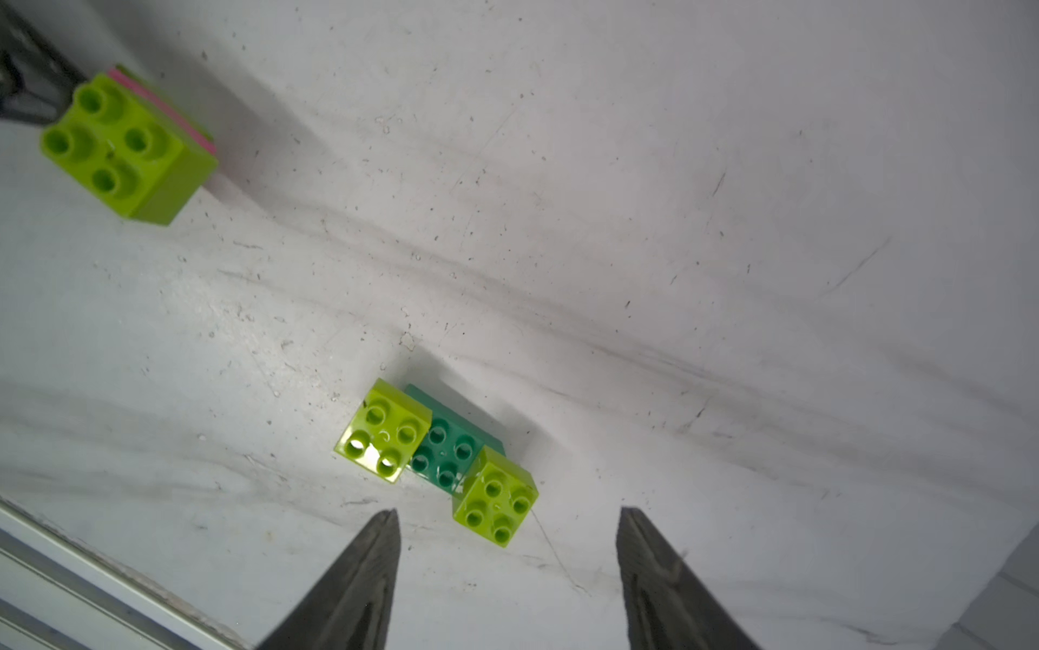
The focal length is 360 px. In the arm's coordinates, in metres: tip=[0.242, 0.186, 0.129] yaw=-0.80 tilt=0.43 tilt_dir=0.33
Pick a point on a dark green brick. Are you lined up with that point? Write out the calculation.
Dark green brick: at (448, 449)
Spot straight below the gripper: (472, 405)
Error right in the picture ~ -0.014 m
Error up in the picture ~ -0.016 m
Picture right, in the arm's axes = (cos(yaw), sin(yaw)) = (cos(-0.80), sin(-0.80)) = (0.697, -0.717)
Picture up, in the arm's axes = (-sin(yaw), cos(yaw)) = (0.717, 0.697)
Move = error right * picture right + error up * picture up = -0.014 * (0.697, -0.717) + (-0.016) * (0.717, 0.697) = (-0.021, -0.001) m
Goal = tip + move = (0.242, 0.186) + (-0.021, -0.001) = (0.221, 0.185) m
Distance to move = sqrt((-0.021)**2 + (-0.001)**2) = 0.021 m
Lined up (within 0.02 m)? 0.021 >= 0.02, so no
